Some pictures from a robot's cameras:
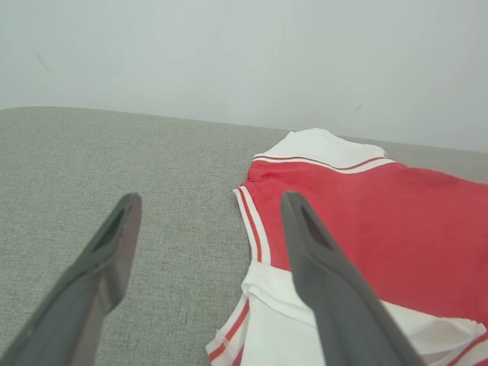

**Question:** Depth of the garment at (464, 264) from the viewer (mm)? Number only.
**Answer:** 291

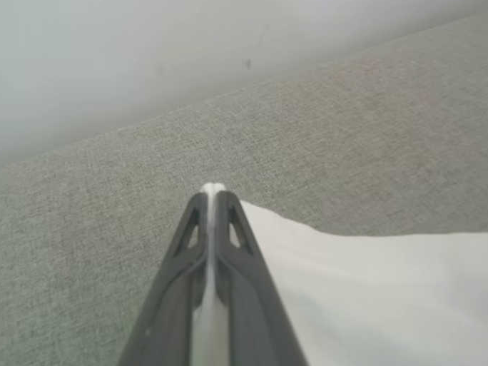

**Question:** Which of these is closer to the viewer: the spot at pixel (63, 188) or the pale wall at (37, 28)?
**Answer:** spot at pixel (63, 188)

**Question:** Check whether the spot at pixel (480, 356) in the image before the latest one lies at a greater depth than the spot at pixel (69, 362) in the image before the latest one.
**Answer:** yes

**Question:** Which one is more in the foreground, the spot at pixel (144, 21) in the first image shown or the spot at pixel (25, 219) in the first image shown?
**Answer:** spot at pixel (25, 219) in the first image shown

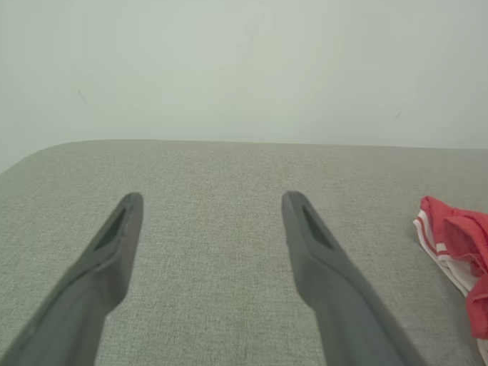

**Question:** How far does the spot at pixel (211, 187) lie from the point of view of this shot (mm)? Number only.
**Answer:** 369

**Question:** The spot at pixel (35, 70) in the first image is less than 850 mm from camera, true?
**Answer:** yes

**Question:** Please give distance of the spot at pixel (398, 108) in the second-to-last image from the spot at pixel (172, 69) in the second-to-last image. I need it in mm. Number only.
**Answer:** 206

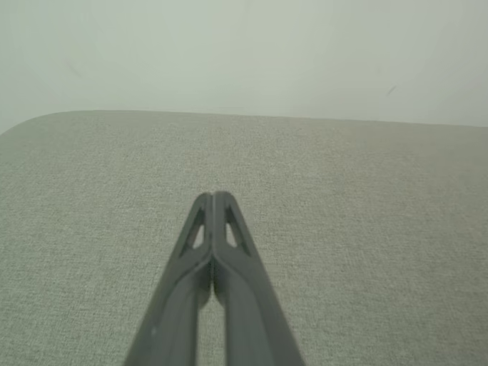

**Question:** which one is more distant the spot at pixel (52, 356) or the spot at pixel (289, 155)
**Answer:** spot at pixel (289, 155)

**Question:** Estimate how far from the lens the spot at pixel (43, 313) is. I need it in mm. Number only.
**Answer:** 206

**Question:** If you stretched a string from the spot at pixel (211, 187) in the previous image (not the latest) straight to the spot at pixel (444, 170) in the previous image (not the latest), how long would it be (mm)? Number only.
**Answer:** 279

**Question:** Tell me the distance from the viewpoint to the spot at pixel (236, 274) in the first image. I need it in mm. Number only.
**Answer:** 245

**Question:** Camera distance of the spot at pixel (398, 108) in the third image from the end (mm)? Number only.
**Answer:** 206

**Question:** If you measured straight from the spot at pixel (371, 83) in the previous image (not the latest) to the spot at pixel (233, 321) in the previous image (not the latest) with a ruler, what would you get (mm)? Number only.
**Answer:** 549

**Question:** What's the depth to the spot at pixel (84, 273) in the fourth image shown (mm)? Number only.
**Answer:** 232

